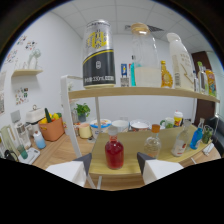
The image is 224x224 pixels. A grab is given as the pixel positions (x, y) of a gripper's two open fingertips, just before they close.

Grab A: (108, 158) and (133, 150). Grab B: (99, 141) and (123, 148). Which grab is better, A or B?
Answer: B

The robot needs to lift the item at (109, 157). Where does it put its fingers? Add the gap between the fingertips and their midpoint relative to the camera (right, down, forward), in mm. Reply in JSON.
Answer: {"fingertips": [[103, 145], [124, 140]], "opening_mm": 43, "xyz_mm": [5, 58, 157]}

